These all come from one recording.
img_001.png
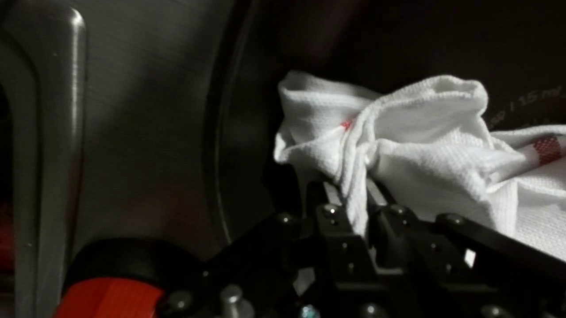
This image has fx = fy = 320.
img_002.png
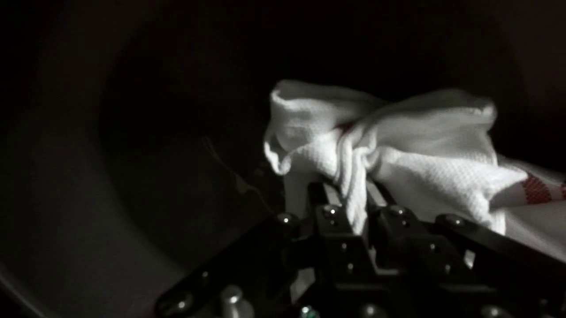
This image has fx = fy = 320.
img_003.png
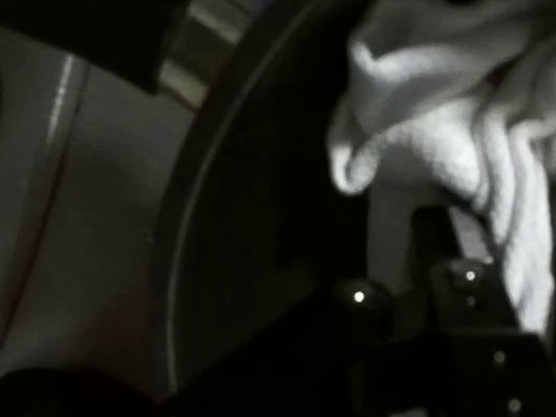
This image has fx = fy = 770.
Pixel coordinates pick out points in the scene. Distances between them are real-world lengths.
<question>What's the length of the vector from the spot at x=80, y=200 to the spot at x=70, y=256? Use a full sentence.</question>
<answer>In the real scene, the spot at x=80, y=200 and the spot at x=70, y=256 are separated by 2.7 cm, point to point.</answer>
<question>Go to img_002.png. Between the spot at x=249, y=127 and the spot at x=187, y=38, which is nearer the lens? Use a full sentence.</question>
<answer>Checking the spot at x=187, y=38 against the spot at x=249, y=127, the one with less depth is the spot at x=187, y=38.</answer>
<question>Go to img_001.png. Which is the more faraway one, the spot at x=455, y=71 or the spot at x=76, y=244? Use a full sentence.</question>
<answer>Depth comparison of the spot at x=455, y=71 and the spot at x=76, y=244: the farther is the spot at x=76, y=244.</answer>
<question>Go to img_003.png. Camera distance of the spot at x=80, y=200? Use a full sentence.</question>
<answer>The spot at x=80, y=200 has a depth from the camera of 24.9 cm.</answer>
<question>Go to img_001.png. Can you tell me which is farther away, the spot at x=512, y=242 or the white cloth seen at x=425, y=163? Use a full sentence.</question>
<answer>Of the spot at x=512, y=242 and the white cloth seen at x=425, y=163, the camera is farther from the white cloth seen at x=425, y=163.</answer>
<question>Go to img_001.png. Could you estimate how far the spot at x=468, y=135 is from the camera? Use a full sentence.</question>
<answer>From where the picture was taken, the spot at x=468, y=135 is about 15.2 cm away.</answer>
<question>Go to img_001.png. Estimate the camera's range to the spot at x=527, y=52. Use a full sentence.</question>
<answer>The camera's distance to the spot at x=527, y=52 comes out to 14.8 cm.</answer>
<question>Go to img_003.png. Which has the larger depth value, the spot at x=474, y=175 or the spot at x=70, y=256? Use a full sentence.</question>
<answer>Comparing the spot at x=474, y=175 with the spot at x=70, y=256, the object at greater depth is the spot at x=70, y=256.</answer>
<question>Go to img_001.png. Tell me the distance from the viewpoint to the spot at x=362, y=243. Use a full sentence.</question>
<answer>Seen from the camera, the spot at x=362, y=243 lies at a depth of 10.1 cm.</answer>
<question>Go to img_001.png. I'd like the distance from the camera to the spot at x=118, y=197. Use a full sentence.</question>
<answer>Judging by eye, the spot at x=118, y=197 is 21.3 cm from the camera.</answer>
